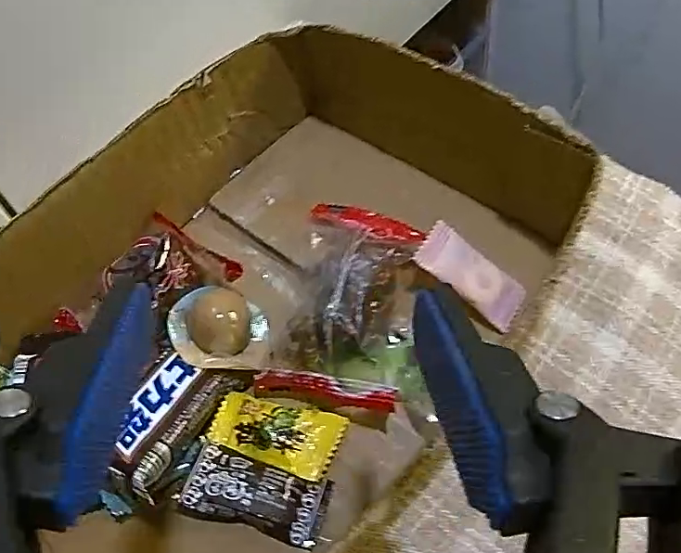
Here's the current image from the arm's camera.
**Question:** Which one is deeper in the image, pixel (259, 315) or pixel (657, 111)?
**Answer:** Pixel (657, 111) is the more distant one.

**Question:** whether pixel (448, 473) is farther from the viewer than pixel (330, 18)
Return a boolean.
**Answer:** False

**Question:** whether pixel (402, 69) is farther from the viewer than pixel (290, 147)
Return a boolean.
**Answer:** False

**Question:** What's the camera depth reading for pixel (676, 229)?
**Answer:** Approximately 24.1 cm.

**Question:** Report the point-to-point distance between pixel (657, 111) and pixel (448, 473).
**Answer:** Estimated: 63.2 cm.

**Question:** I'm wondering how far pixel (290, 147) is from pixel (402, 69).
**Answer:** I get 7.7 cm.

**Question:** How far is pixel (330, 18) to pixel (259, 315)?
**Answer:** Estimated: 28.2 cm.

